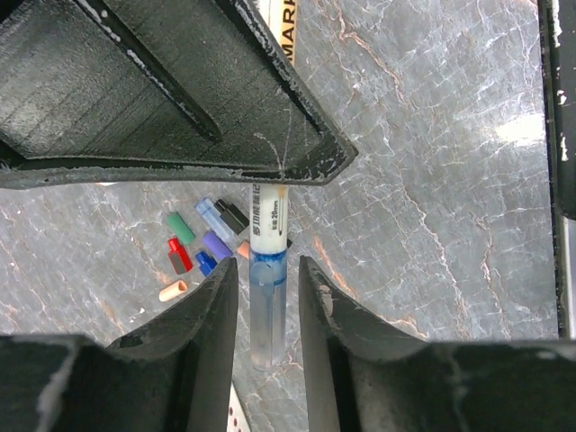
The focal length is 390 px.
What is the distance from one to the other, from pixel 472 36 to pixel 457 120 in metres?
0.05

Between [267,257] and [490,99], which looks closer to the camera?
[267,257]

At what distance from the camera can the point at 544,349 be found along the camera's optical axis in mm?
34

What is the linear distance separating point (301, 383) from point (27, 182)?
35.8cm

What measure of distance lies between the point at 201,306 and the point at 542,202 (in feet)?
0.84

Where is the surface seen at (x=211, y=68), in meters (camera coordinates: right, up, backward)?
(-0.017, 0.033, -0.087)

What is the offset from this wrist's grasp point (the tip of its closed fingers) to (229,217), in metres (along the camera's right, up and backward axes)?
(-0.043, 0.018, -0.180)

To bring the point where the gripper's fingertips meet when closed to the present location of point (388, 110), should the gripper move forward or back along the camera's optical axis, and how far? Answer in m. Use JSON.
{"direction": "forward", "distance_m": 0.123}

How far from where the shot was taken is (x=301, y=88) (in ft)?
0.30

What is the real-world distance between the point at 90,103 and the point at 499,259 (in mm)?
288

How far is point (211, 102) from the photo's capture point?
89mm

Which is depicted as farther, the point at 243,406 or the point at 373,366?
the point at 243,406

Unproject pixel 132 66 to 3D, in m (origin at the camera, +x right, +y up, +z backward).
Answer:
(-0.033, 0.031, -0.080)

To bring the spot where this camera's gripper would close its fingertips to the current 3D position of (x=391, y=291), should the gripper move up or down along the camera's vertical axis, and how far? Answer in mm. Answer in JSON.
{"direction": "down", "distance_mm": 42}

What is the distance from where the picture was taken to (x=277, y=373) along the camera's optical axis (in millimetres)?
386

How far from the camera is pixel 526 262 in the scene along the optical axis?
0.28 metres

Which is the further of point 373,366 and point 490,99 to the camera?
point 490,99

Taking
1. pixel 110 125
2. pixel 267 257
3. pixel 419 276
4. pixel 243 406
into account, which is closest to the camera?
pixel 110 125

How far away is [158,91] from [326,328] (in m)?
0.06

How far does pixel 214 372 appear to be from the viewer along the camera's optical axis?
0.265ft

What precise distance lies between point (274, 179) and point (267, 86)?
23 millimetres

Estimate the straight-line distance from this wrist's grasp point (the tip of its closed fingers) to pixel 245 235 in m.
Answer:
0.19

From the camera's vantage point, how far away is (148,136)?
0.283ft

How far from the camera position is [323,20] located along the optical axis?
0.26 metres

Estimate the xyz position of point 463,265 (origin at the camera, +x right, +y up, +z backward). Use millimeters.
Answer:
(130, -37, -294)

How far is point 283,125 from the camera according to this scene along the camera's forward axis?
97 millimetres

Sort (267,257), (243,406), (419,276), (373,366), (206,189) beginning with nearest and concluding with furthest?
(373,366) → (267,257) → (419,276) → (206,189) → (243,406)
